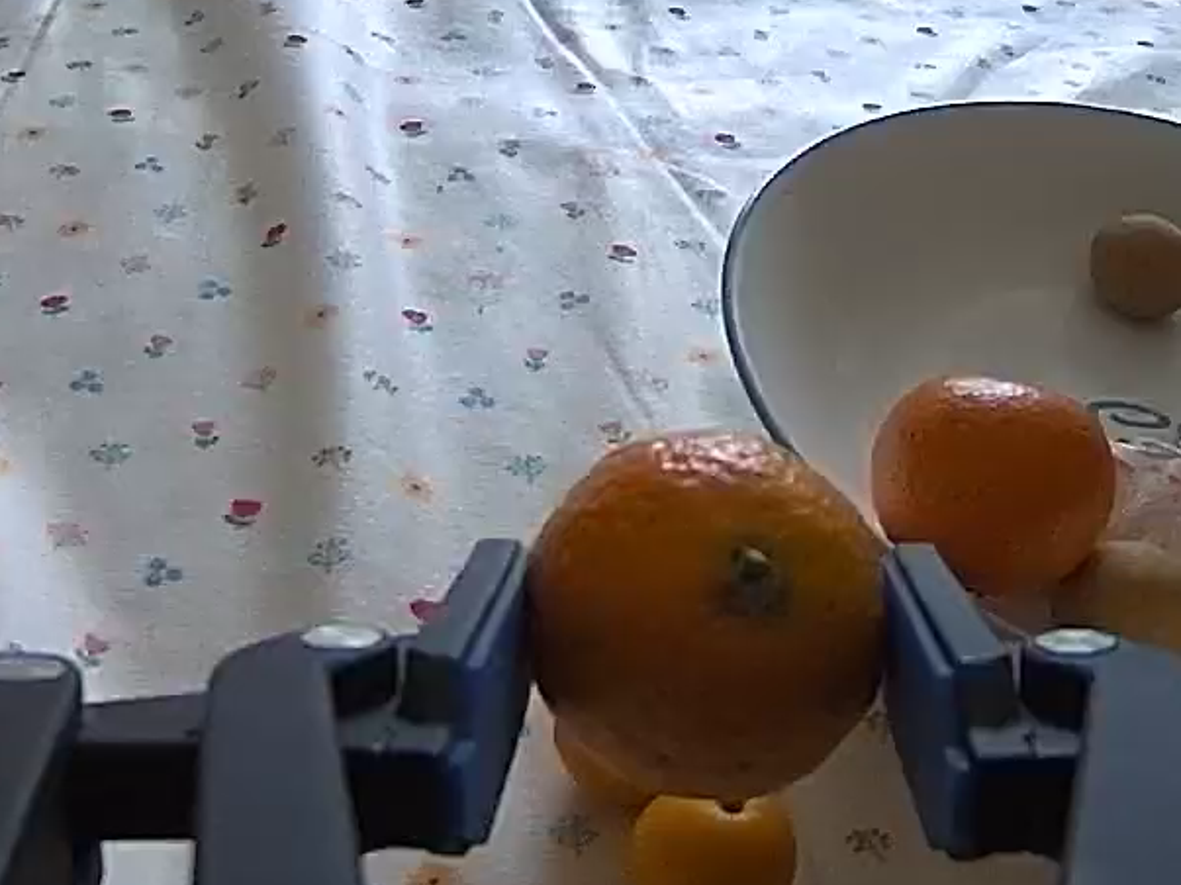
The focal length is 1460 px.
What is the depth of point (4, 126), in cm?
36.9
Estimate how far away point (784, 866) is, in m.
0.203
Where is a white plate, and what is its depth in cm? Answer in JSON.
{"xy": [921, 245], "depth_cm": 34.1}
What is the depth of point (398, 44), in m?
0.444
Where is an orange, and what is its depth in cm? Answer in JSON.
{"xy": [704, 590], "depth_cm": 13.1}
